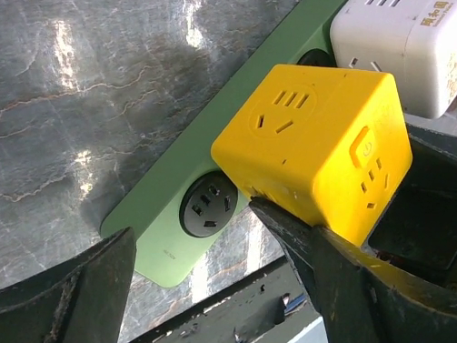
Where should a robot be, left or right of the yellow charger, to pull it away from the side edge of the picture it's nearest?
left
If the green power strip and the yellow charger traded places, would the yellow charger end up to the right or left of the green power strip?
left
